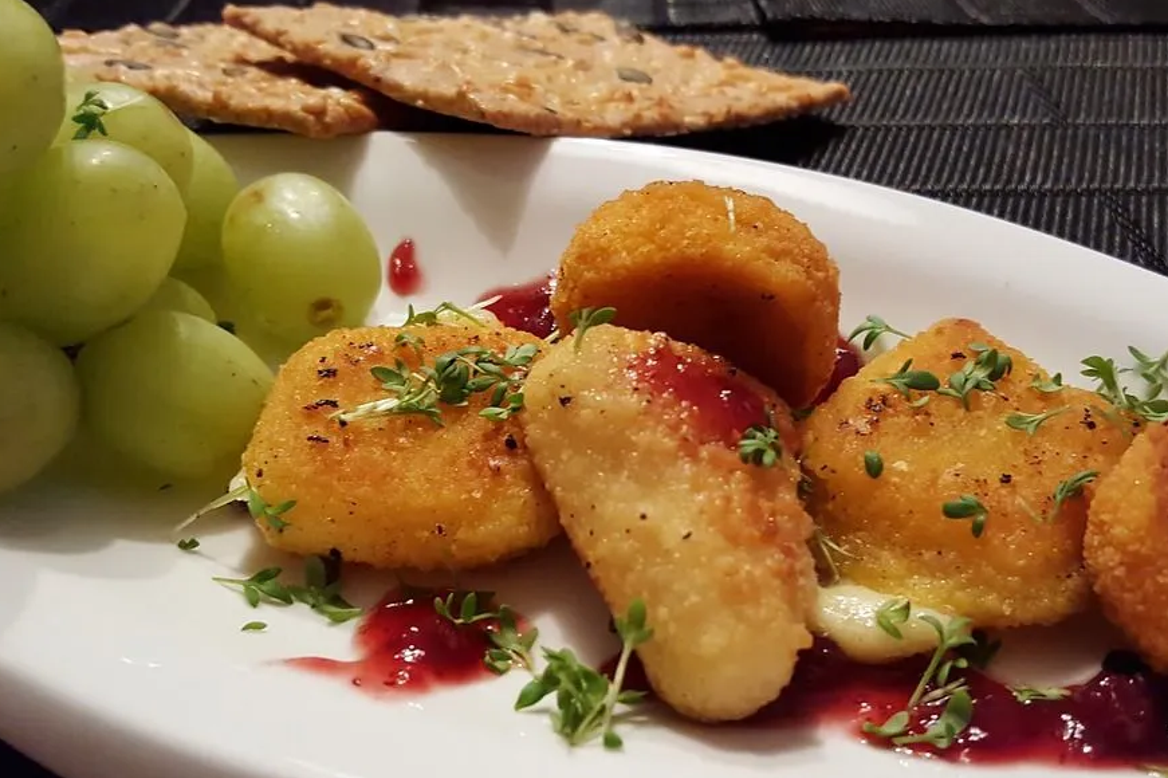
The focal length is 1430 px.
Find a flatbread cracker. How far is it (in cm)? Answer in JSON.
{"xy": [538, 73], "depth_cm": 27.6}
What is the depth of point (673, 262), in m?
0.170
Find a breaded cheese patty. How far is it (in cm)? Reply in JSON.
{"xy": [681, 509], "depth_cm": 14.9}
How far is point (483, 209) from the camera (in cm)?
22.8
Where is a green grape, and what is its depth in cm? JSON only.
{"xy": [75, 240], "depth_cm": 15.9}
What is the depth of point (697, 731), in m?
0.143
